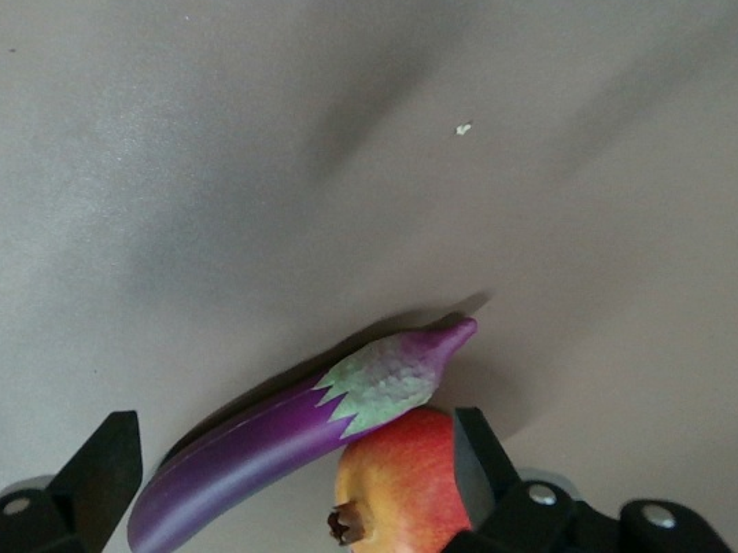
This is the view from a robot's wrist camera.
Query: For alignment with the red fruit, is a left correction of the hand required?
Result: No.
Query: What vertical correction in the tool frame aligns the tool tip with the red fruit? Give it in centimeters.
Result: down 7.2
Query: Determine the axial distance between the fingertips and the red fruit. Give it in centimeters.
Result: 6.6
